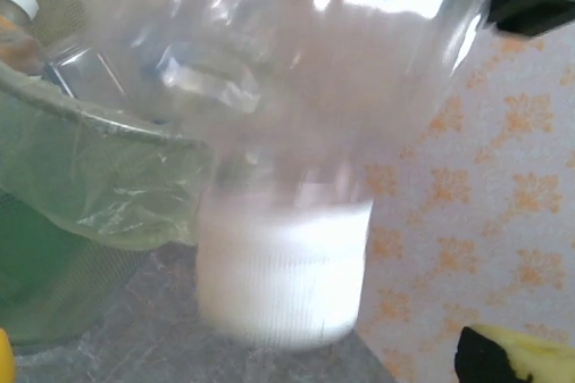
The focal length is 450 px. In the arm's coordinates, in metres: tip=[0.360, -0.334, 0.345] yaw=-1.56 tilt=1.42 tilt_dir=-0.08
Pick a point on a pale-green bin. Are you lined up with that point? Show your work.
Pale-green bin: pixel (19, 150)
Spot straight below the gripper: below the image
Gap right in the image ≈ -0.076 m
Gap up in the image ≈ 0.129 m
Image right, in the arm's axes = (cos(yaw), sin(yaw)) = (cos(-1.56), sin(-1.56)) = (0.011, -1.000)
Image up, in the arm's axes = (-sin(yaw), cos(yaw)) = (1.000, 0.011)
Move = gap right * image right + gap up * image up = -0.076 * (0.011, -1.000) + 0.129 * (1.000, 0.011) = (0.128, 0.077) m
Target = tip + move = (0.360, -0.334) + (0.128, 0.077) = (0.488, -0.257) m
Length of the move = sqrt(0.128^2 + 0.077^2) = 0.149 m
Lined up (within 0.02 m)? 0.149 >= 0.02, so no
